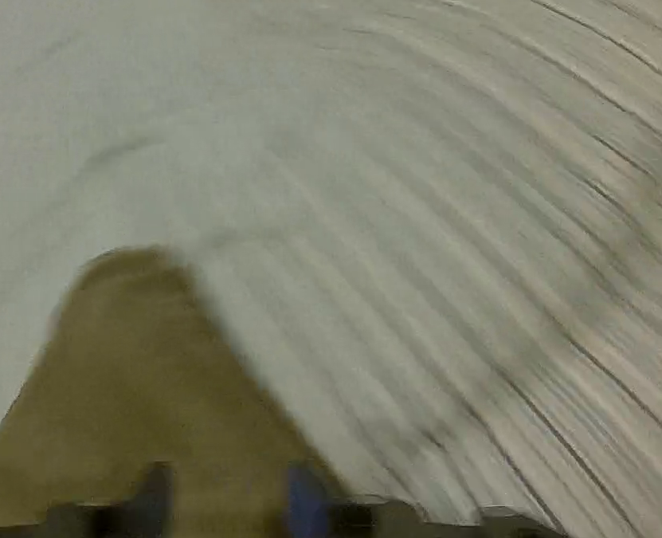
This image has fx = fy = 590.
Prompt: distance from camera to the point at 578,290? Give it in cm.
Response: 24.6

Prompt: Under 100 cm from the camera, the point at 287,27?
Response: Yep.

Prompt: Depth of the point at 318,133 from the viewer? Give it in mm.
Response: 350

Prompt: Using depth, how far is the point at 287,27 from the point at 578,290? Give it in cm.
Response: 27.6

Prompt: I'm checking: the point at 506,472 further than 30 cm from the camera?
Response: Nope.

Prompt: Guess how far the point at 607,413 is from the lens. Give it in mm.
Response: 213

